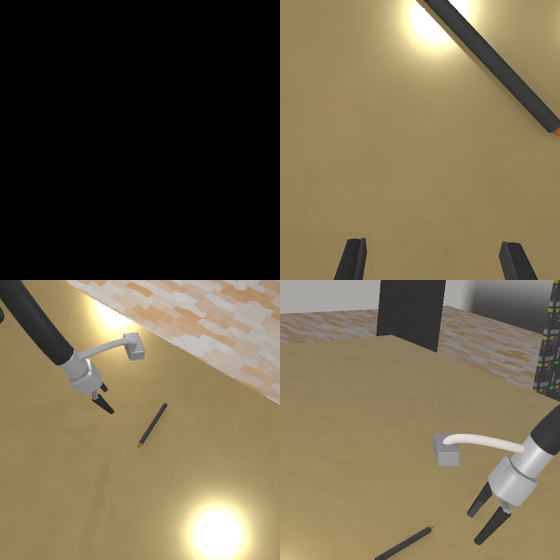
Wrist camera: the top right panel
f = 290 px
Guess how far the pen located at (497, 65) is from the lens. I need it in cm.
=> 19.3 cm
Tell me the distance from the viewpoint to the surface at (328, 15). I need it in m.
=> 0.190 m
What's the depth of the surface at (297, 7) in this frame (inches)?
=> 7.4 in
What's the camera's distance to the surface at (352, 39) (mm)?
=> 193 mm
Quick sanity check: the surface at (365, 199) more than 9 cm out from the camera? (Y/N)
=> Y
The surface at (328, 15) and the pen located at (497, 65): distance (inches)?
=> 4.6 in
